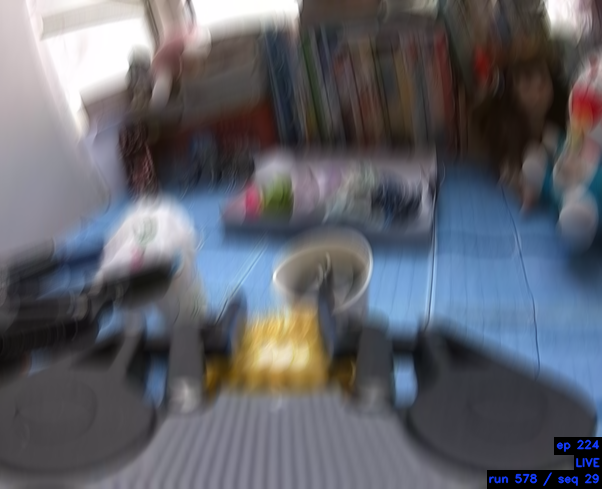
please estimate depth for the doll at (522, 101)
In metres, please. About 0.363 m
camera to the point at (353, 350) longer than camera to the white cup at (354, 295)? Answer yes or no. No
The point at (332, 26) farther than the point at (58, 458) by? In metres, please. About 0.466 m
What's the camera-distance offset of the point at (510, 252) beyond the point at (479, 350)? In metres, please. About 0.249 m
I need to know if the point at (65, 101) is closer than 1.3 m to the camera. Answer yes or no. Yes
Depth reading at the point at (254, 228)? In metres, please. About 0.448 m
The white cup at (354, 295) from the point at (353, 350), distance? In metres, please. About 0.125 m
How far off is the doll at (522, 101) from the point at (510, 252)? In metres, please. About 0.240 m
